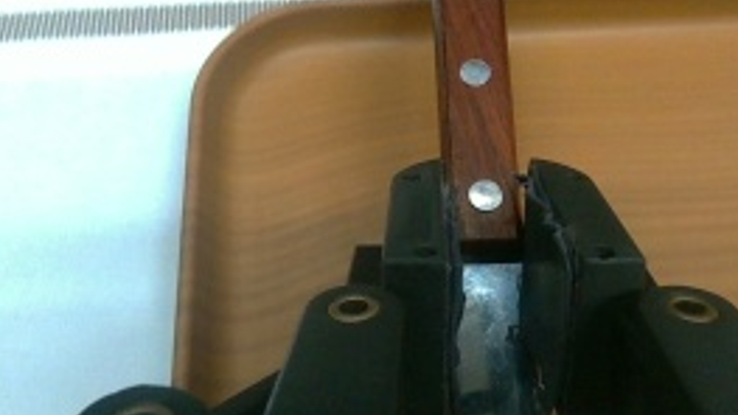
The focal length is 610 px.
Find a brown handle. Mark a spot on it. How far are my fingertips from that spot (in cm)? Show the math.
Where the fingertips would meet: at (481, 234), depth ≈ 11.4 cm
Brown handle: at (475, 130), depth ≈ 10.0 cm
Ahead = object depth - fingertip depth = 10.0 - 11.4 = -1.4 cm
Right of the fingertips ≈ -0.2 cm
Down from the fingertips ≈ -1.8 cm
Straight-line distance = √(ahead² + right² + down²) = √((-1.4)² + (-0.2)² + (-1.8)²) = 2.3 cm
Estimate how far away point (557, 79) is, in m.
0.174
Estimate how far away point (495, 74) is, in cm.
10.5
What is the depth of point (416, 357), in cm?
7.9
